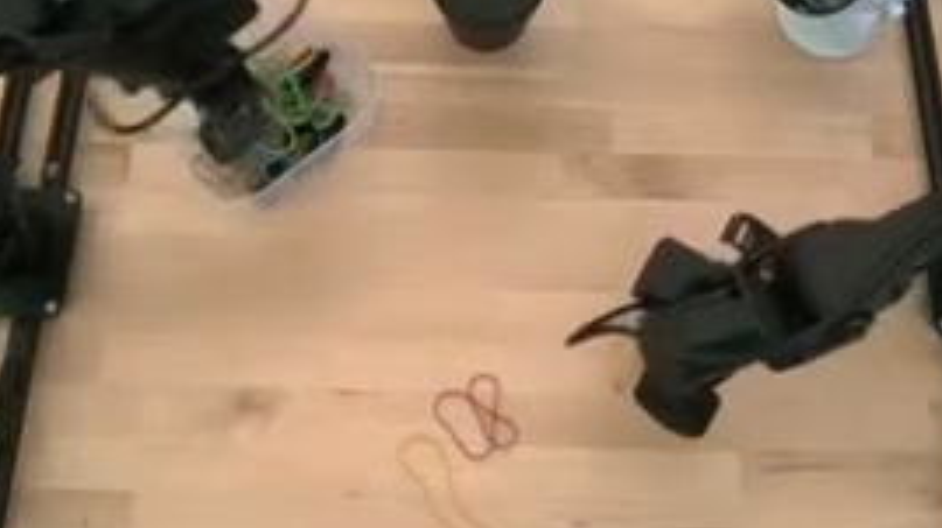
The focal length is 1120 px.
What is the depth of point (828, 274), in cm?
73.7
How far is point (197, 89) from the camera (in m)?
0.85
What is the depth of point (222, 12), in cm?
81.9
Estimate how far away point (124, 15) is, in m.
0.74
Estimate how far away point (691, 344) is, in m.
0.76
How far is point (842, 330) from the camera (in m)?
0.73
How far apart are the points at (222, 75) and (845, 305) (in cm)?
47.9
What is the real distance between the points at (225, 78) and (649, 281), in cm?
36.4
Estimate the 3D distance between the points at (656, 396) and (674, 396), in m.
0.01
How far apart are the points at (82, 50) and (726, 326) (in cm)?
47.1
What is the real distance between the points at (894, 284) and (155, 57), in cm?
53.0
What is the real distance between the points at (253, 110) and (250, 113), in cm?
0.4
